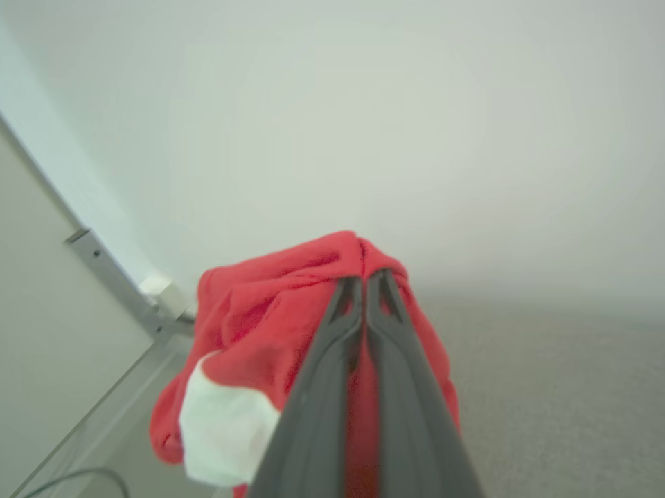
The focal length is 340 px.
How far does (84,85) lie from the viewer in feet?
1.672

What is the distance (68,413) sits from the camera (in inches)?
24.81

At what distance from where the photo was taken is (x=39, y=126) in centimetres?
56.8

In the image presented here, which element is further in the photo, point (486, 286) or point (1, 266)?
point (1, 266)

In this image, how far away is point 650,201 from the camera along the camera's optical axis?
294 mm

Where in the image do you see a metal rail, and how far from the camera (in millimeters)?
(116,283), 697 millimeters

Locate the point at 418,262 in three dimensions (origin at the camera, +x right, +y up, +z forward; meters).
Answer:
(0.115, -0.018, 0.439)

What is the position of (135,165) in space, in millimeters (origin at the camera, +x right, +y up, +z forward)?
(-311, 132, 551)

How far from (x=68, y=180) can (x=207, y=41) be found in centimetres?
38.4

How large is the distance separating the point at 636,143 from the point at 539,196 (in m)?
0.092

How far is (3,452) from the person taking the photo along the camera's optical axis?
0.541 metres

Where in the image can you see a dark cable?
(68, 478)

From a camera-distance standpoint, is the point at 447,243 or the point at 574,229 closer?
the point at 574,229

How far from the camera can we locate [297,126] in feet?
1.350

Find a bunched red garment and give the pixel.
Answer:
[247, 326]

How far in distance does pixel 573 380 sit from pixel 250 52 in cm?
47.3

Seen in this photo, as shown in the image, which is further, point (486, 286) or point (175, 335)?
point (175, 335)

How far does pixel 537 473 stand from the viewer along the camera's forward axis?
0.716ft

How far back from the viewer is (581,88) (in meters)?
0.278

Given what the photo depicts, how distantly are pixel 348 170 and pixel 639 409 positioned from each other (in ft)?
1.207
